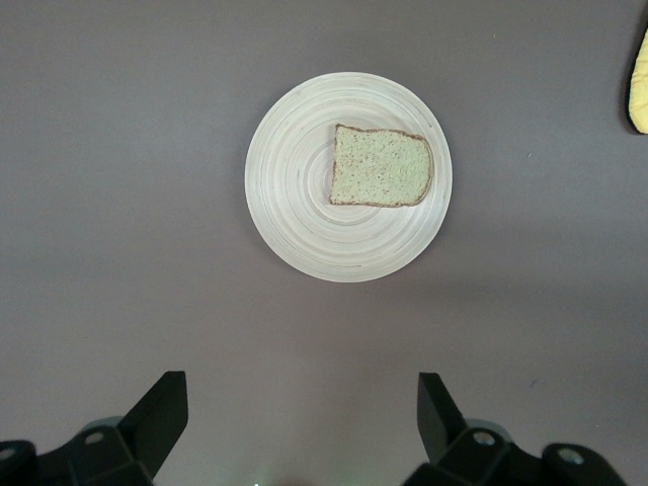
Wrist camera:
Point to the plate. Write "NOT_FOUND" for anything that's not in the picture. (293, 192)
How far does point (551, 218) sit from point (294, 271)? 414 mm
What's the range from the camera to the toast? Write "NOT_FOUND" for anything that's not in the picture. 571 mm
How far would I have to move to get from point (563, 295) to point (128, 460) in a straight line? 690 mm
